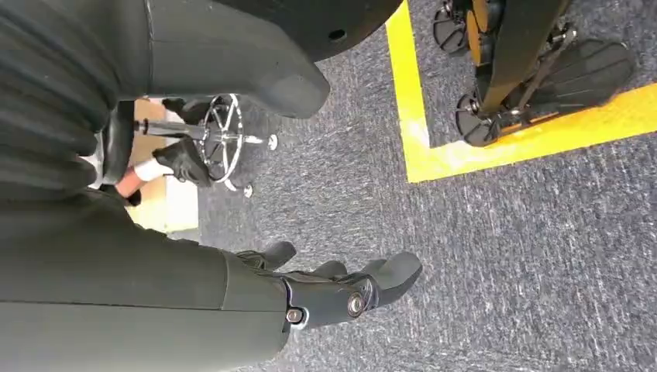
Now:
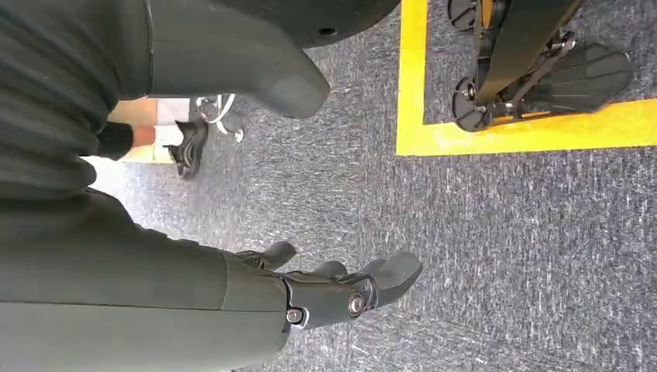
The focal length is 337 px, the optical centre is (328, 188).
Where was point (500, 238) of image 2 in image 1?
[536, 250]
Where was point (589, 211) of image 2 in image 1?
[626, 205]
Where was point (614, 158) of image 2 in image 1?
[639, 146]
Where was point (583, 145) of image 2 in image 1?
[601, 139]
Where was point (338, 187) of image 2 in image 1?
[354, 225]
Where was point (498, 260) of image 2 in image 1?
[539, 274]
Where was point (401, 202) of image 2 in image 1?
[423, 230]
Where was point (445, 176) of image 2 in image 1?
[463, 195]
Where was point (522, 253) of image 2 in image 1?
[564, 262]
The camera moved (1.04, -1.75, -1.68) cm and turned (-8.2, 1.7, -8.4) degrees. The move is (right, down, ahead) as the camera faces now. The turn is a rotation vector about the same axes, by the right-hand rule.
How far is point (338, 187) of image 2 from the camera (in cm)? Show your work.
Match in image 1: (354, 225)
Lens distortion: small
With the camera's turn undone = (354, 225) rotated by (8.2, -1.7, 8.4) degrees = (342, 179)
Shift in y = 179 - 187 = -8 px, too small to triangulate
Depth ≈ 84.1 cm
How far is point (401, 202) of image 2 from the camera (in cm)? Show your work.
Match in image 1: (423, 230)
Lens distortion: small
With the camera's turn undone = (423, 230) rotated by (8.2, -1.7, 8.4) degrees = (408, 194)
Shift in y = 194 - 202 = -8 px, too small to triangulate
Depth ≈ 71.0 cm
